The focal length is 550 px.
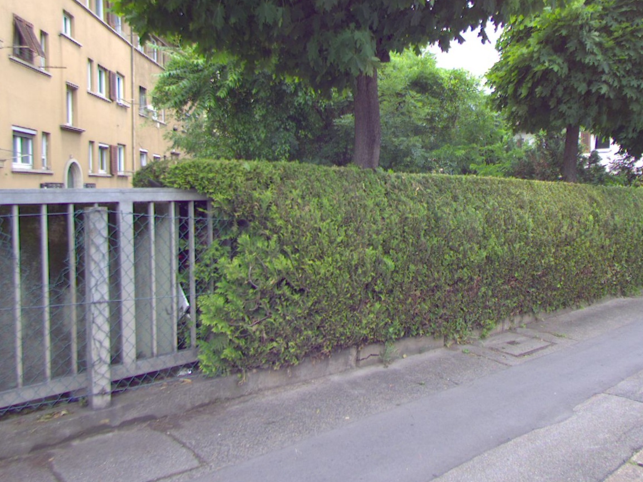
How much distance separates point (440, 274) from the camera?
16.4ft

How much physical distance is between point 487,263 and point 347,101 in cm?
740

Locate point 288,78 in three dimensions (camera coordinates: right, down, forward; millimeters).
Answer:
(-321, -1500, 5222)

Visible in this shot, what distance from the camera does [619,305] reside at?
24.6 ft

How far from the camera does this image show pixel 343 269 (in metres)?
4.16

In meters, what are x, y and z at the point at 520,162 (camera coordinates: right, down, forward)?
(4.77, -1.82, 13.10)

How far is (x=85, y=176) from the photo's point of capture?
2004 cm

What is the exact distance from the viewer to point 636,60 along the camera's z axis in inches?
266

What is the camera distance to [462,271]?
17.1ft

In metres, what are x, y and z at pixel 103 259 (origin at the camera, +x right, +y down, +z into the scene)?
(-1.30, 0.10, 3.34)

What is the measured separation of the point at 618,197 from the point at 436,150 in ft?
15.8

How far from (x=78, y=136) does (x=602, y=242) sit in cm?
1759

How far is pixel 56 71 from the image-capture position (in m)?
17.5

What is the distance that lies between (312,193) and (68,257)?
5.42 ft

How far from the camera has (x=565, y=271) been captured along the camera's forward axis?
6664 mm

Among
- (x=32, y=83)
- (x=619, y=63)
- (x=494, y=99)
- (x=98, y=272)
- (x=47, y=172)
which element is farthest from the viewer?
(x=47, y=172)

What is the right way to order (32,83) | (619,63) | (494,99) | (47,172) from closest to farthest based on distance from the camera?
(619,63)
(494,99)
(32,83)
(47,172)

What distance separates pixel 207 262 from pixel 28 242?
42.5 inches

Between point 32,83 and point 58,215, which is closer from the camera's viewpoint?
point 58,215

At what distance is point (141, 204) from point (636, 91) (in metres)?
6.28

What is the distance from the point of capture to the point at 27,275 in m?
3.13

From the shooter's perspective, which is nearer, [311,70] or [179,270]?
[179,270]

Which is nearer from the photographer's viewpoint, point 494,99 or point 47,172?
point 494,99
